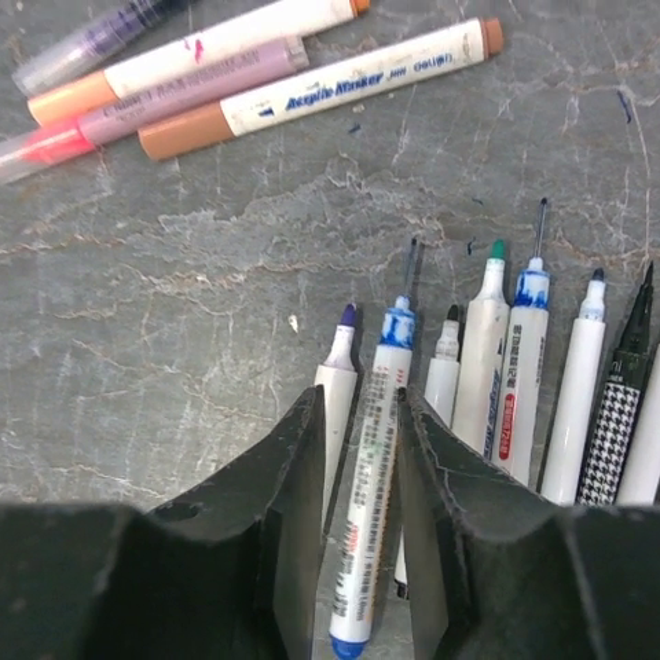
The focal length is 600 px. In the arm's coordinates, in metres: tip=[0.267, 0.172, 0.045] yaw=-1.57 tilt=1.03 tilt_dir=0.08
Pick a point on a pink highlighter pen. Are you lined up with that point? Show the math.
Pink highlighter pen: pixel (69, 138)
Spot straight below the gripper: (376, 401)
Offset right in the picture ≈ -0.105 m
Offset up in the picture ≈ 0.089 m
Picture right, in the arm's axes = (cos(yaw), sin(yaw)) = (cos(-1.57), sin(-1.57)) = (0.001, -1.000)
Picture up, in the arm's axes = (-sin(yaw), cos(yaw)) = (1.000, 0.001)
Move = offset right × picture right + offset up × picture up = -0.105 × (0.001, -1.000) + 0.089 × (1.000, 0.001) = (0.089, 0.105) m
New position = tip + move = (0.267, 0.172) + (0.089, 0.105) = (0.356, 0.277) m
Distance to move = √(0.089² + 0.105²) = 0.138 m
Lined up (within 0.02 m)? 0.138 ≥ 0.02, so no
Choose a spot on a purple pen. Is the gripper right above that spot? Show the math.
Purple pen: pixel (48, 65)
Spot straight below the gripper: (376, 401)
Offset right in the picture ≈ -0.116 m
Offset up in the picture ≈ 0.118 m
Picture right, in the arm's axes = (cos(yaw), sin(yaw)) = (cos(-1.57), sin(-1.57)) = (0.001, -1.000)
Picture up, in the arm's axes = (-sin(yaw), cos(yaw)) = (1.000, 0.001)
Move = offset right × picture right + offset up × picture up = -0.116 × (0.001, -1.000) + 0.118 × (1.000, 0.001) = (0.118, 0.116) m
New position = tip + move = (0.267, 0.172) + (0.118, 0.116) = (0.385, 0.288) m
Distance to move = √(0.118² + 0.116²) = 0.165 m
Lined up (within 0.02 m)? 0.165 ≥ 0.02, so no
